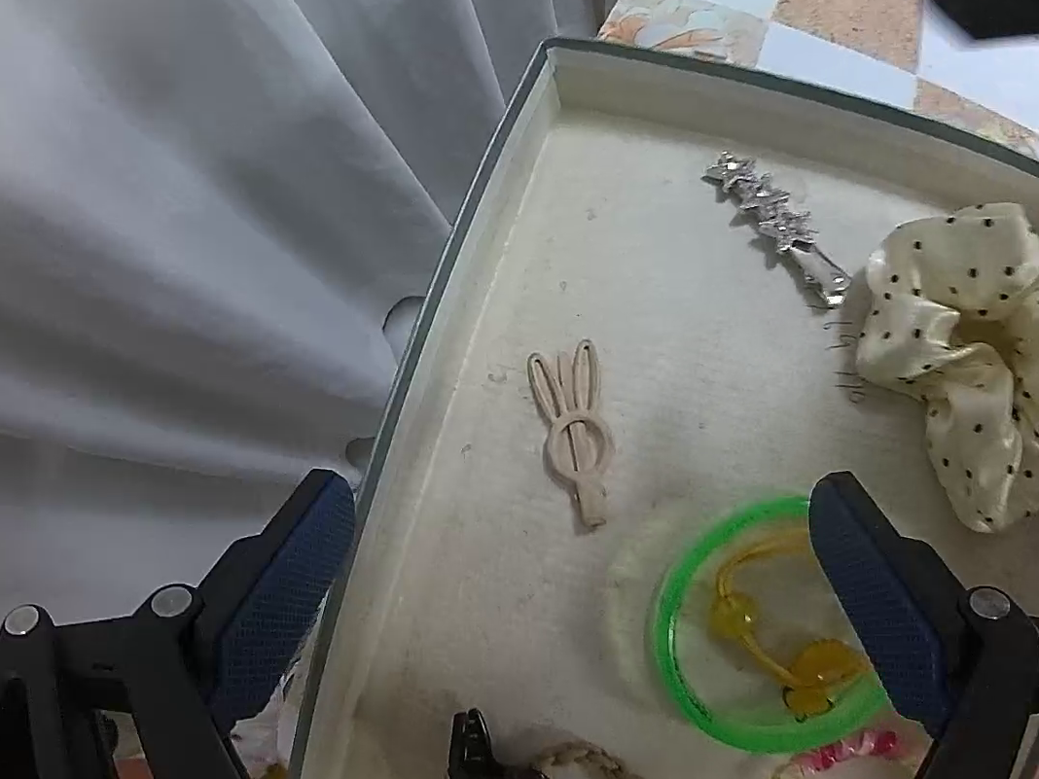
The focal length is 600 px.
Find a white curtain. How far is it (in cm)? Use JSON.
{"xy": [137, 84], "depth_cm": 28.7}
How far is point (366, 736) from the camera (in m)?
0.15
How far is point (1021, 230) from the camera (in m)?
0.13
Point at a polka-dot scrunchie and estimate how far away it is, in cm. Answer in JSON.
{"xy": [974, 356], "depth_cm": 14.4}
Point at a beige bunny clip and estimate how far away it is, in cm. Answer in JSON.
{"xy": [575, 434], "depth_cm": 17.7}
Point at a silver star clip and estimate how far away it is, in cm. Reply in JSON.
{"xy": [774, 220], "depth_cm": 19.0}
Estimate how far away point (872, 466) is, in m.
0.16
